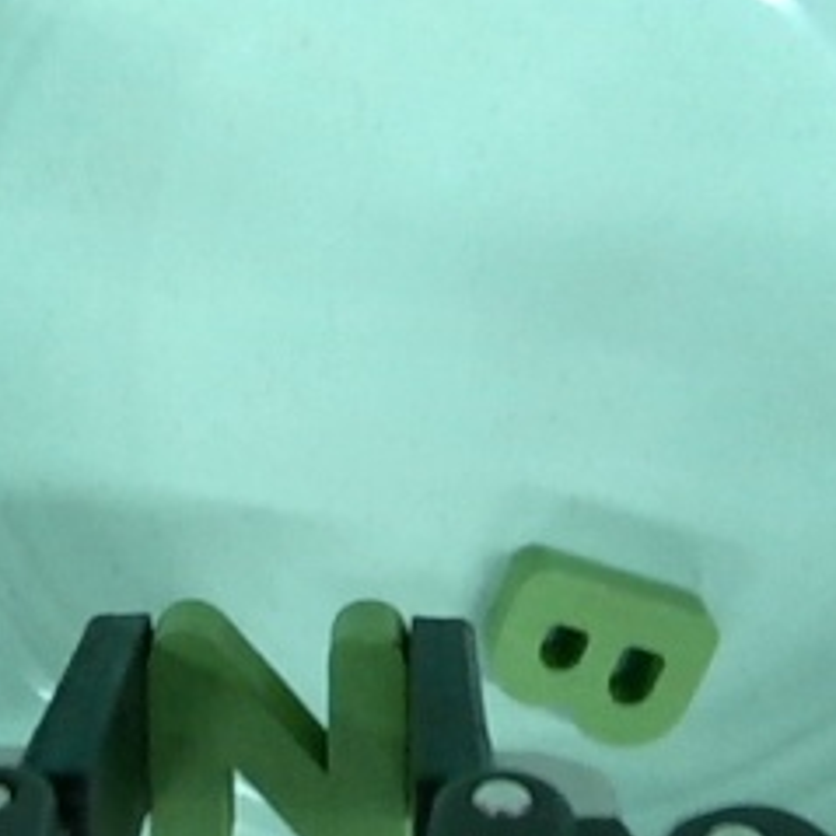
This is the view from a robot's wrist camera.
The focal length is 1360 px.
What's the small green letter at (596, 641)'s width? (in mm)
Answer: 31 millimetres
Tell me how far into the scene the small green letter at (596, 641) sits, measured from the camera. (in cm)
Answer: 19 centimetres
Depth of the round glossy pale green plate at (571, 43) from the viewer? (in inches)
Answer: 7 inches
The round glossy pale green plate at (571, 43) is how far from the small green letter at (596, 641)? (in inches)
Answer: 3 inches
